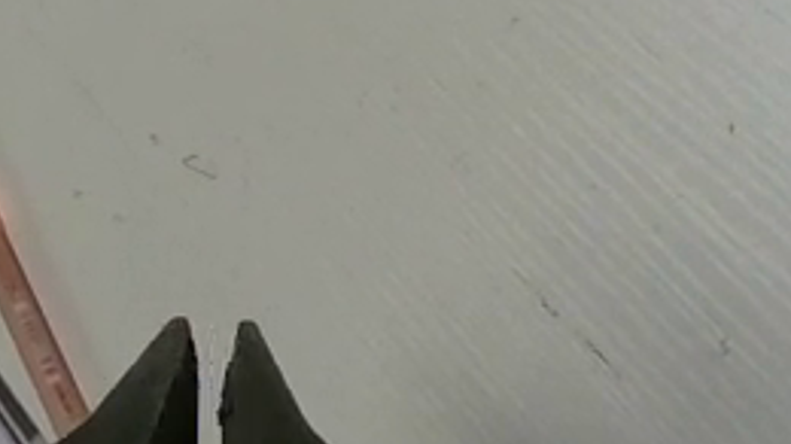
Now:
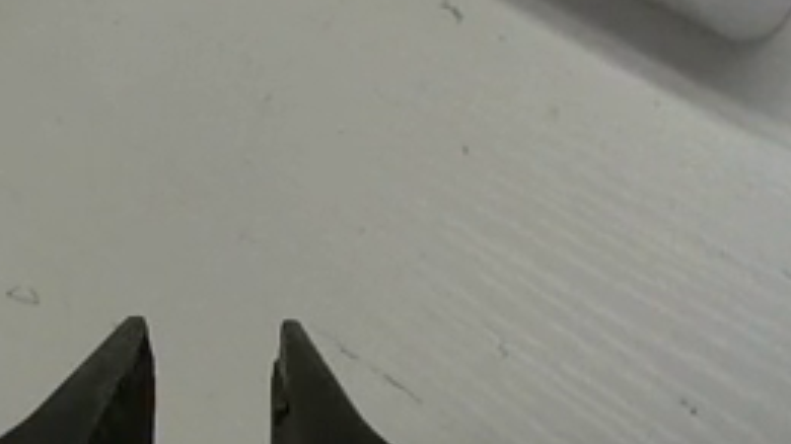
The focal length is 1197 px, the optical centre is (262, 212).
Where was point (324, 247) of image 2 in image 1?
[546, 194]
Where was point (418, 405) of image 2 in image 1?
[616, 380]
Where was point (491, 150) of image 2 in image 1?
[760, 135]
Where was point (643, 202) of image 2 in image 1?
out of view
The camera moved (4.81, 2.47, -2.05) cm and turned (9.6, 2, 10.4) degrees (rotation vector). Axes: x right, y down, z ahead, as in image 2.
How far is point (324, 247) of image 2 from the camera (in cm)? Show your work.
Match in image 1: (546, 194)
Lens distortion: small
Corrected for the turn = (546, 194) rotated by (-9.6, -2, -10.4) degrees = (515, 347)
Shift in x = 515 - 324 = 191 px
Pixels from centre = 515 - 262 = 253 px
Depth = (focal length × move right - pixels from centre × move ahead) / shift = (1197 × 4.81 - 253 × (-2.05)) / 191 = (5757.57 - (-518.65)) / 191 = 6276.22 / 191 = 32.9 cm
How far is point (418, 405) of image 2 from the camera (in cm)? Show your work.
Match in image 1: (616, 380)
Lens distortion: small
Corrected for the turn = (616, 380) rotated by (-9.6, -2, -10.4) degrees = (626, 522)
Shift in x = 626 - 418 = 208 px
Pixels from centre = 626 - 262 = 364 px
Depth = (focal length × move right - pixels from centre × move ahead) / shift = (1197 × 4.81 - 364 × (-2.05)) / 208 = (5757.57 - (-746.2)) / 208 = 6503.77 / 208 = 31.3 cm
